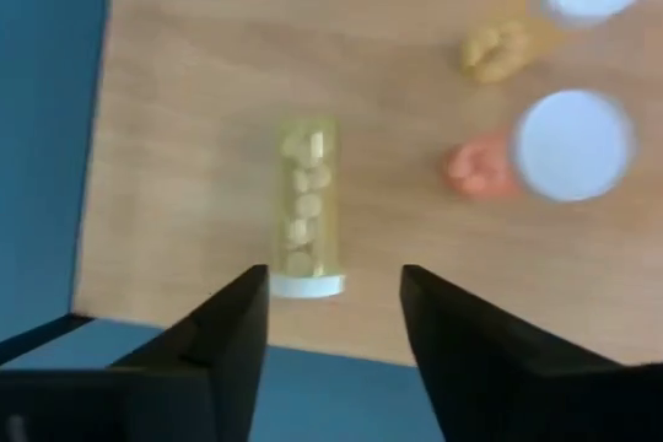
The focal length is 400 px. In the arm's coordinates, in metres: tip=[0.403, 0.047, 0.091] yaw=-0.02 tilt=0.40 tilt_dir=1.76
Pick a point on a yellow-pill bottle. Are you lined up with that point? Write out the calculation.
Yellow-pill bottle: at (307, 209)
Going straight down, the gripper lands at: (344, 268)
Error right in the image ≈ -0.014 m
Error up in the image ≈ 0.023 m
Image right, in the arm's axes = (cos(yaw), sin(yaw)) = (cos(-0.02), sin(-0.02)) = (1.000, -0.020)
Image up, in the arm's axes = (-sin(yaw), cos(yaw)) = (0.020, 1.000)
Move = error right × image right + error up × image up = -0.014 × (1.000, -0.020) + 0.023 × (0.020, 1.000) = (-0.014, 0.023) m
Goal = tip + move = (0.403, 0.047) + (-0.014, 0.023) = (0.389, 0.070) m
Distance to move = √((-0.014)² + 0.023²) = 0.027 m
Lined up (within 0.02 m)? 0.027 ≥ 0.02, so no
